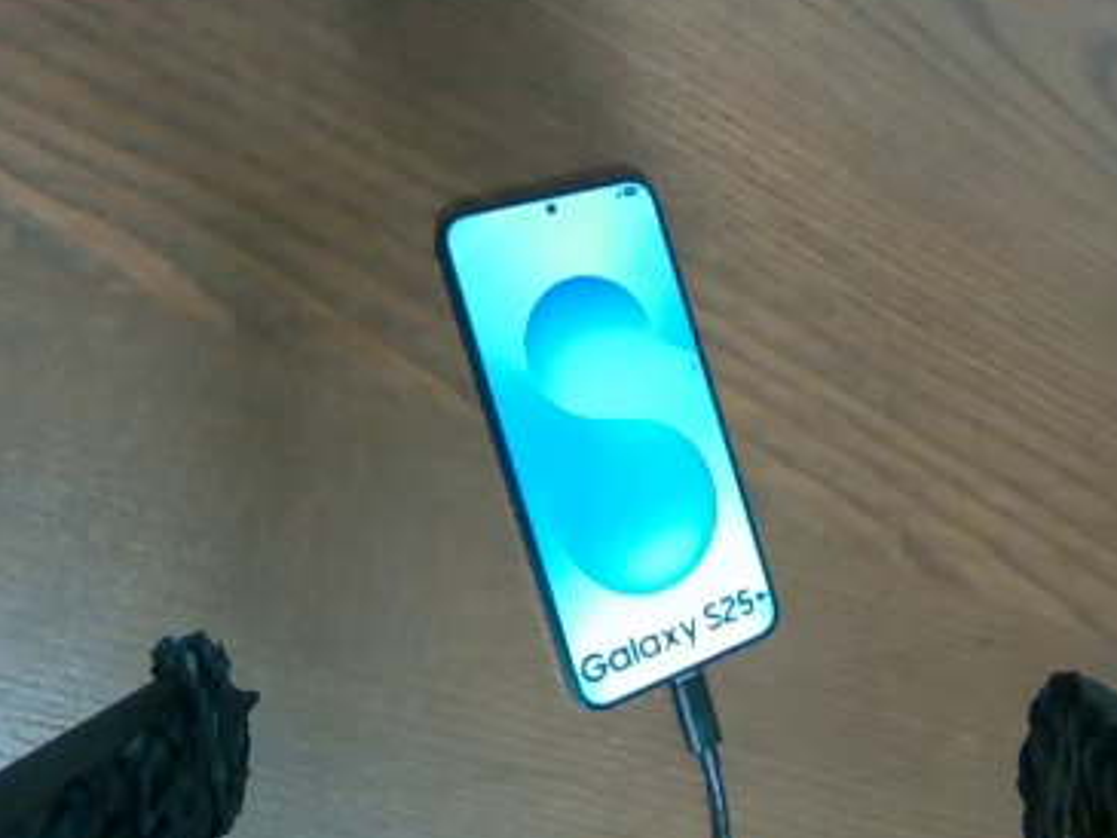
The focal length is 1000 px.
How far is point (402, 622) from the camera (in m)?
0.286
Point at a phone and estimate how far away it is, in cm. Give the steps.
Position in the image: (570, 301)
Opposite edges: (536, 188), (681, 671)
Size in the image = sqrt((681 - 536)**2 + (671 - 188)**2) = 504 px
Physical size ~ 15.8 cm
Depth = focal length * physical size / size in the image = 1000 * 15.8 / 504 = 31.3 cm
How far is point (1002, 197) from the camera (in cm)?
40.8
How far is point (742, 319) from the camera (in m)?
0.348
